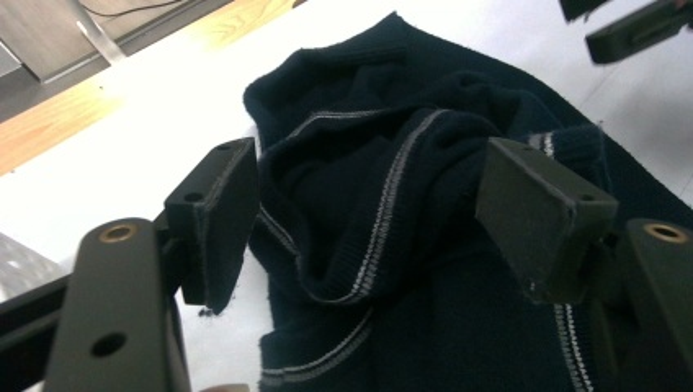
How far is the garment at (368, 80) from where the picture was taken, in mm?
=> 303 mm
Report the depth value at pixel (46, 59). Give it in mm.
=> 1375 mm
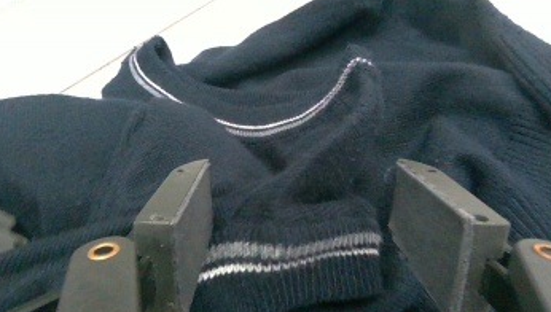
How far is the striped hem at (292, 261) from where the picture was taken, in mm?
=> 96 mm
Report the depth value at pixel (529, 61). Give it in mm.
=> 203 mm
